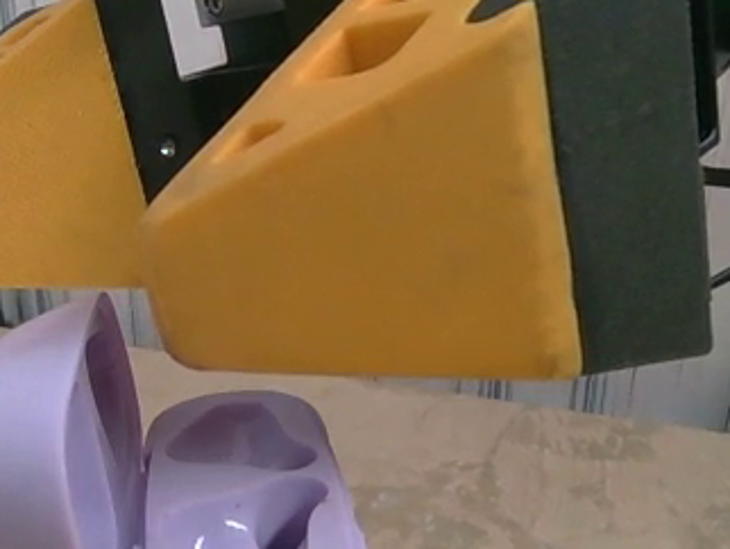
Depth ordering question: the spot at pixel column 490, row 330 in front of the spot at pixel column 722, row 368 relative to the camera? Yes
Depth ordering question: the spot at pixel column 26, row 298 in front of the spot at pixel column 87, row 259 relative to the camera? No
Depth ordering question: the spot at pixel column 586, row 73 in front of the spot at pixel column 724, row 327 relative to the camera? Yes
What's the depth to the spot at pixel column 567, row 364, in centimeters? About 8.2 cm
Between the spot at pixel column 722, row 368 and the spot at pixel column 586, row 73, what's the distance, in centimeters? About 69.8 cm
